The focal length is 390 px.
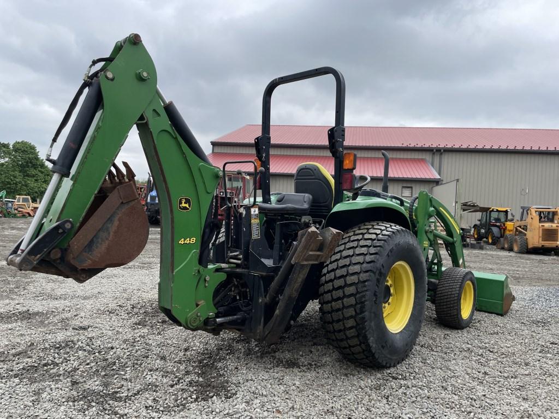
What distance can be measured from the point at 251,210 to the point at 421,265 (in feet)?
4.88

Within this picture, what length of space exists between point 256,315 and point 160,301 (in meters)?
0.67

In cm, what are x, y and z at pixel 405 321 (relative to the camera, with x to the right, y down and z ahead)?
(101, 90, 315)

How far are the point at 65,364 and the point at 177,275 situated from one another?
1.24 metres

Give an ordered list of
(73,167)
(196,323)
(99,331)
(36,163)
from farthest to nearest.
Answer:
(36,163) → (99,331) → (196,323) → (73,167)

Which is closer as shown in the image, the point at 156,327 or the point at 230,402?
the point at 230,402

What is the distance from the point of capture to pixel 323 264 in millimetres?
3080

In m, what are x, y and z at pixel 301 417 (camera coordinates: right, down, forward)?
(0.13, 1.20, 2.27)

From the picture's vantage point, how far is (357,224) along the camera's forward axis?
130 inches

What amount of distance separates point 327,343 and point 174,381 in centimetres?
136

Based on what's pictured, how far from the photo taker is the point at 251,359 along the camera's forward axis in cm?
304

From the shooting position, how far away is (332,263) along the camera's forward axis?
2.80m

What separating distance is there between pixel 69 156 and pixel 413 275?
104 inches

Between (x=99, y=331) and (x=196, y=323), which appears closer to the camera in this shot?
(x=196, y=323)

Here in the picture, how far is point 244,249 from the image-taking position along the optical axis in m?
2.91

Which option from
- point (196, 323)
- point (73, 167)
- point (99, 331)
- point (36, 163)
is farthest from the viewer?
point (36, 163)

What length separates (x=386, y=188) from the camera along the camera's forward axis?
459cm

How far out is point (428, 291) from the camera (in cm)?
426

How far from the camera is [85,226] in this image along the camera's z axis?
87.7 inches

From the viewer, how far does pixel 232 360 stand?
3016mm

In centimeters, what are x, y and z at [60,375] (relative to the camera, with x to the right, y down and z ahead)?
(-152, 115, 275)

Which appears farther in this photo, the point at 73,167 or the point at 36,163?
the point at 36,163

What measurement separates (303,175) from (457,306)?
206 cm
